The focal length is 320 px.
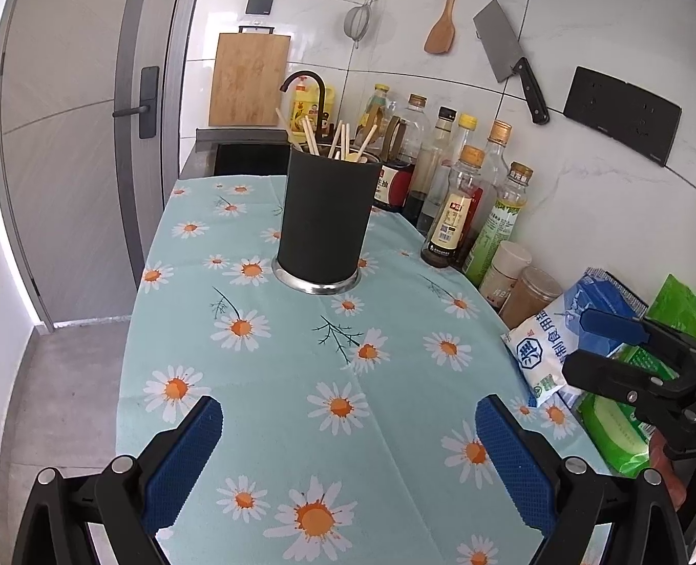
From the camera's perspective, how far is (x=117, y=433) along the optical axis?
18.8cm

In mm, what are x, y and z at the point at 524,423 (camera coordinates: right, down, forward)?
(190, 147, 276)

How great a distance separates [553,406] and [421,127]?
54.4 cm

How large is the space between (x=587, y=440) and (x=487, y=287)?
10.28 inches

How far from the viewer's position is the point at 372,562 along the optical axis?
0.155 meters

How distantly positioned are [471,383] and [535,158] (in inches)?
14.04

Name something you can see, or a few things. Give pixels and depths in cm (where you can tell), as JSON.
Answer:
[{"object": "black cylindrical utensil holder", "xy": [322, 220], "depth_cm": 34.4}, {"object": "dark faucet", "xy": [321, 105], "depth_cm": 94.8}, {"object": "daisy tablecloth", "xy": [298, 378], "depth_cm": 28.1}, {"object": "cleaver", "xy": [508, 56]}]

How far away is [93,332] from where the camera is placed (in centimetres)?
121.6

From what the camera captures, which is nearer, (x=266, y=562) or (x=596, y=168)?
(x=266, y=562)

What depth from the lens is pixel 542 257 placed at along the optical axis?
0.415 m

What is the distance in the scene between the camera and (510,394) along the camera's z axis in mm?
308

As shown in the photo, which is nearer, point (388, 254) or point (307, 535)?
point (307, 535)

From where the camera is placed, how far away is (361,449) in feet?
0.766

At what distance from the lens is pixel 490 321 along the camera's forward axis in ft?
1.353

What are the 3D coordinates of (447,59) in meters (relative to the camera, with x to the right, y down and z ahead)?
(0.213, -0.499, 0.545)

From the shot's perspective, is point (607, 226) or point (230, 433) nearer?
point (230, 433)

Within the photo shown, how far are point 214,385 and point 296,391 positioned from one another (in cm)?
7.5

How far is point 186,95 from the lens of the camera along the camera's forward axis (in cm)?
88.7
